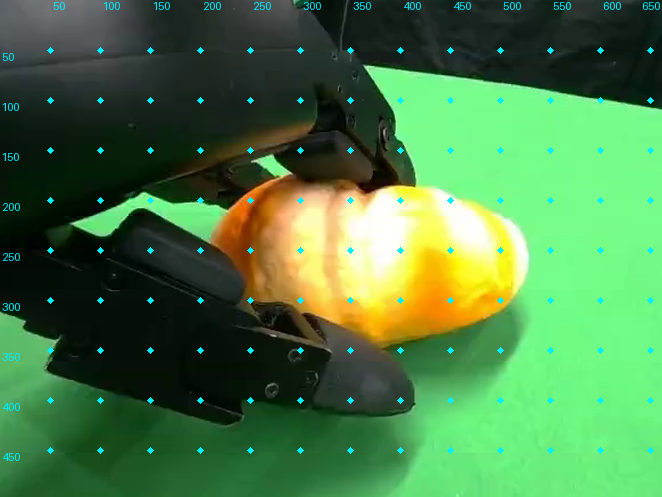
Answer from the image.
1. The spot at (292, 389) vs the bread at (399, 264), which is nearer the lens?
The spot at (292, 389).
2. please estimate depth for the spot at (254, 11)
8.0 centimetres.
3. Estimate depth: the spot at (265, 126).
8.3 centimetres.
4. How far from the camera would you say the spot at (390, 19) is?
93.2 centimetres.
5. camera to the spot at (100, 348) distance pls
7.8 centimetres.
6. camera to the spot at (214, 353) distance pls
8.7 centimetres.
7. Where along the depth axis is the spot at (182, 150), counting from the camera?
7.0 centimetres.
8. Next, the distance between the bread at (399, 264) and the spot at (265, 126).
5.9 centimetres.
